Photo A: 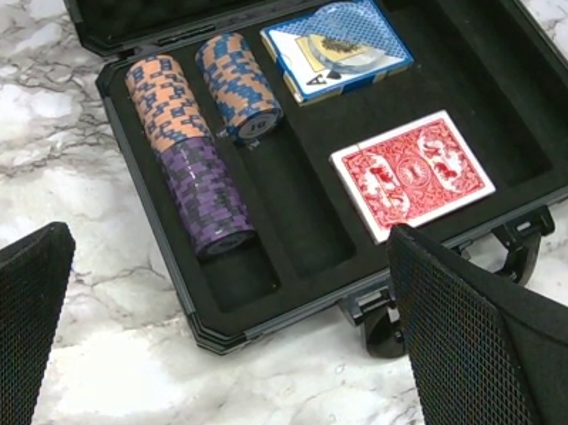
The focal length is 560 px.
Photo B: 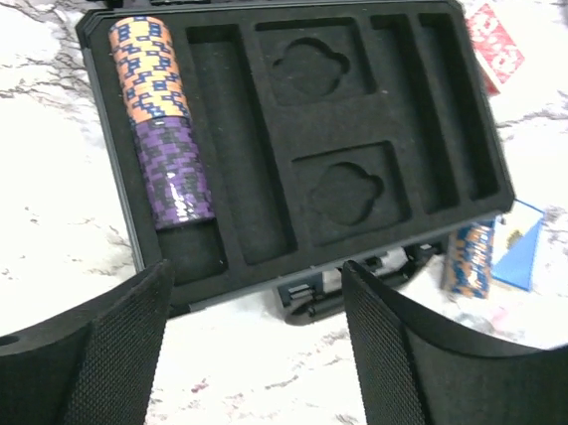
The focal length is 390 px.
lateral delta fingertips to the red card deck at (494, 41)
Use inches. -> 9.7 inches to the right
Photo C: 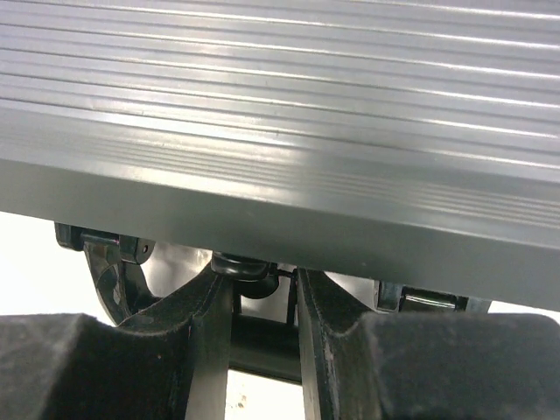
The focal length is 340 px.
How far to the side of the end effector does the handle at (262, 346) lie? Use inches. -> 0.1 inches to the left
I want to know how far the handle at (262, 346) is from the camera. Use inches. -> approx. 5.6 inches
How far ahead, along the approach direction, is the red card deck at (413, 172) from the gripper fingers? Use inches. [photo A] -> approx. 5.8 inches
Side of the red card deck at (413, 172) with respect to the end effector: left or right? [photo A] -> right
